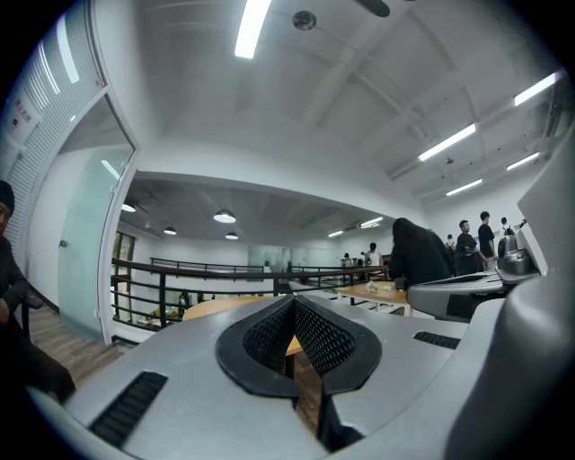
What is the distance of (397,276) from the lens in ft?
3.407

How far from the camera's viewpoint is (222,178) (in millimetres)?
1544

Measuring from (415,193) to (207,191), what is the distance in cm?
729.8

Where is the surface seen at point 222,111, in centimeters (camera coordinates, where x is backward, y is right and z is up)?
(-179.5, -121.7, 207.8)

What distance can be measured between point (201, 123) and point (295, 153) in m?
1.656

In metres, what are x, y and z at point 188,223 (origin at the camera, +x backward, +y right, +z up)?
(-5.338, -4.712, 0.272)

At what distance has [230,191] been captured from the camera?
4.131 m

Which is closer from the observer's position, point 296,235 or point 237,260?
point 237,260

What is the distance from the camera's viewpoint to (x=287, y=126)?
2256mm

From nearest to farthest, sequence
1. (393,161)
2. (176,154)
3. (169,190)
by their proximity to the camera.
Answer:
(176,154)
(393,161)
(169,190)

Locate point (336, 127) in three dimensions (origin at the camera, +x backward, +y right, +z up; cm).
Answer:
(-233.4, 93.0, 210.8)

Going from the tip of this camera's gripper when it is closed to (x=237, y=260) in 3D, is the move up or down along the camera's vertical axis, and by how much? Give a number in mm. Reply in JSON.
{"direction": "down", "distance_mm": 1438}

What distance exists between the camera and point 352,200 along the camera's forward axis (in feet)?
7.613

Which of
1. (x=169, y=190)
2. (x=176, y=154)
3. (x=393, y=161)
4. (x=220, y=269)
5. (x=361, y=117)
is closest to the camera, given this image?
(x=176, y=154)

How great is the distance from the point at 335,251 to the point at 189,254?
7.206 m

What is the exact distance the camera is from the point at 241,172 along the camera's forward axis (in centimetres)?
167.0

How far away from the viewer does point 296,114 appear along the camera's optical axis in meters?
2.126

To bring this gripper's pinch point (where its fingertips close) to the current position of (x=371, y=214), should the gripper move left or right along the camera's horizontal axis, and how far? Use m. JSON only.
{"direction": "right", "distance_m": 1.681}

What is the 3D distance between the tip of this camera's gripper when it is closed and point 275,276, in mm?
1547

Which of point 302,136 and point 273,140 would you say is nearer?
point 273,140

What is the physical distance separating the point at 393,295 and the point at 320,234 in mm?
6238

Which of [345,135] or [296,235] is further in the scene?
[296,235]

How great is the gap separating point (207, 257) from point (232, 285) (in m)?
1.746

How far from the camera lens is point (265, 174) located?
1.796 metres

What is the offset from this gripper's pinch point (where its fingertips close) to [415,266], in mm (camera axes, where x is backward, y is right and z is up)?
(-739, 995, -248)

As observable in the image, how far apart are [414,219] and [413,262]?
12.508ft

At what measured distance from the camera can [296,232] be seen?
698.7cm
